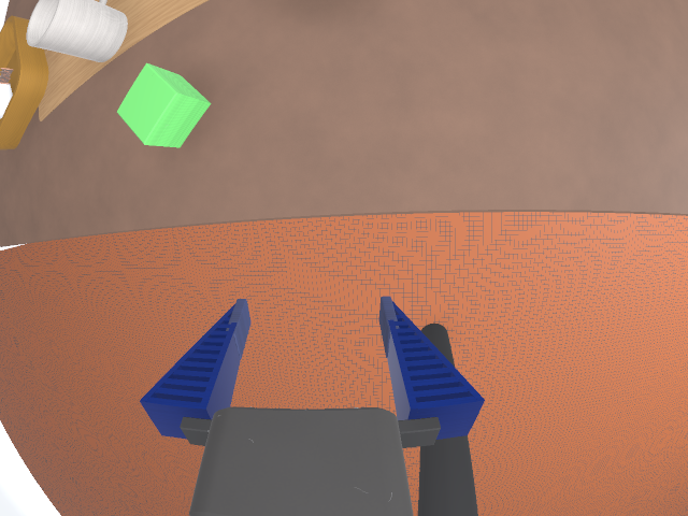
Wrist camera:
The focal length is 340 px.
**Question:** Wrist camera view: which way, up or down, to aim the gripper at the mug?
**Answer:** up

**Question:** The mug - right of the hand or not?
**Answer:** no

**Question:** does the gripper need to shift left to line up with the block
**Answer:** yes

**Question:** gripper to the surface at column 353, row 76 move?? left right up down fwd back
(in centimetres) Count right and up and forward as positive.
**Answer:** [2.9, 12.4, 13.5]

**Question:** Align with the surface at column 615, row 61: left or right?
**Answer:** right

